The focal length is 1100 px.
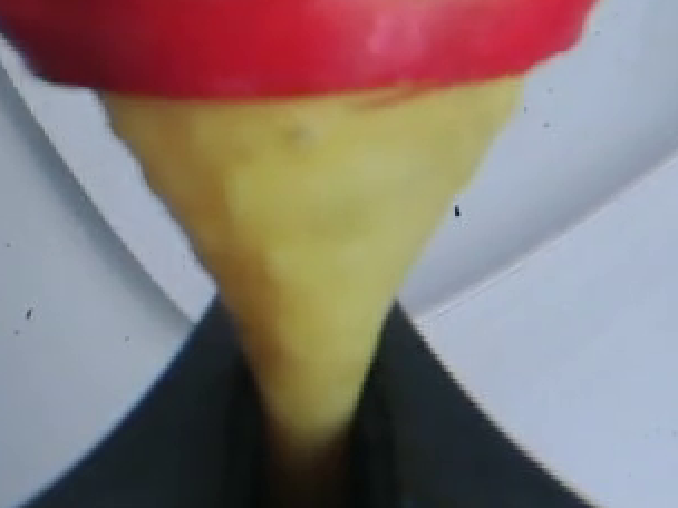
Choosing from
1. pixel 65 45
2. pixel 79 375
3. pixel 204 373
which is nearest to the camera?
pixel 65 45

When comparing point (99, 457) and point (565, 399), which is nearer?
point (99, 457)

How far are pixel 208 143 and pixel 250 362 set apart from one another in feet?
0.07

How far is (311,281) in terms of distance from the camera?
0.274 feet

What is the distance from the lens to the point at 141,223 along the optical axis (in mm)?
324

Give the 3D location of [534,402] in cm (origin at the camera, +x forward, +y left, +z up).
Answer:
(32.3, -5.5, -4.1)

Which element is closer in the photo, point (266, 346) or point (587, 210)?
point (266, 346)

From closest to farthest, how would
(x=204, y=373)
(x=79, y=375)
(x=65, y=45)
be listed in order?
(x=65, y=45) → (x=204, y=373) → (x=79, y=375)

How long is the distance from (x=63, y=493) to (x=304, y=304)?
0.86 inches

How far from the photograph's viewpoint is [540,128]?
339 millimetres

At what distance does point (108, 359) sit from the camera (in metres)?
0.32

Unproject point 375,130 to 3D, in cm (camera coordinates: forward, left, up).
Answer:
(7.8, -0.3, 0.9)

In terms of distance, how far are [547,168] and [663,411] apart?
76mm

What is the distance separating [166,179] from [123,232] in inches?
9.78

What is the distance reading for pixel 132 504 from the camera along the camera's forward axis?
0.243 ft

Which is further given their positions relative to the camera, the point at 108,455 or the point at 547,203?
the point at 547,203

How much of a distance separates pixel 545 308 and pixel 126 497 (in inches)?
10.41

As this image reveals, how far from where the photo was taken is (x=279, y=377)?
0.09 m

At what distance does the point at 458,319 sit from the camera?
0.33m

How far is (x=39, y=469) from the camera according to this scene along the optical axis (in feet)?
1.01

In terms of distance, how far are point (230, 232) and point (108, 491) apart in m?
0.02

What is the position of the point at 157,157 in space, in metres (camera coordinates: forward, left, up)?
(0.079, 0.013, 0.007)

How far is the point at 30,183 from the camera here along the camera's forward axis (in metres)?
0.33
